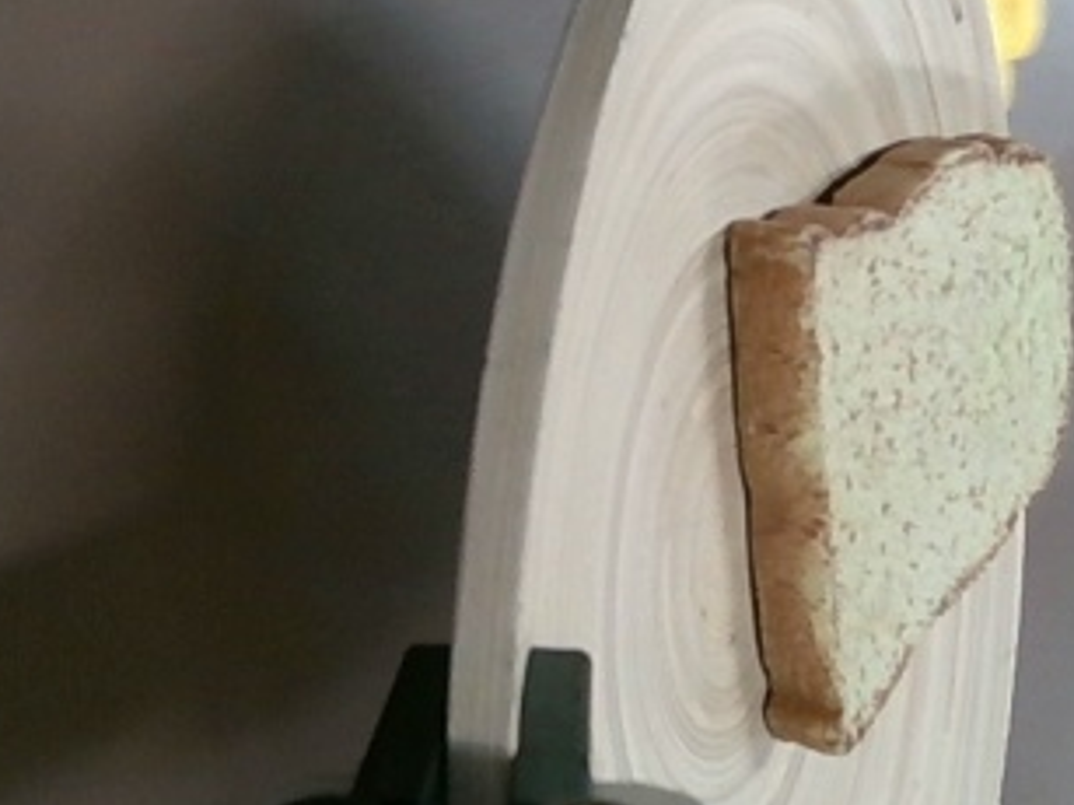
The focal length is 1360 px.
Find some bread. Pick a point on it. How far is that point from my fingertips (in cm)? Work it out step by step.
Where the fingertips would meet: at (489, 780), depth ≈ 16.4 cm
Bread: at (900, 306), depth ≈ 28.6 cm
Ahead = object depth - fingertip depth = 28.6 - 16.4 = 12.2 cm
Right of the fingertips ≈ 7.9 cm
Down from the fingertips ≈ -5.4 cm
Straight-line distance = sqrt(ahead^2 + right^2 + down^2) = sqrt(12.2^2 + 7.9^2 + (-5.4)^2) = 15.5 cm
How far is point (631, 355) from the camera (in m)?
0.23
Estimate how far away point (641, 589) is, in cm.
24.3
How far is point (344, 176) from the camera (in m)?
0.31
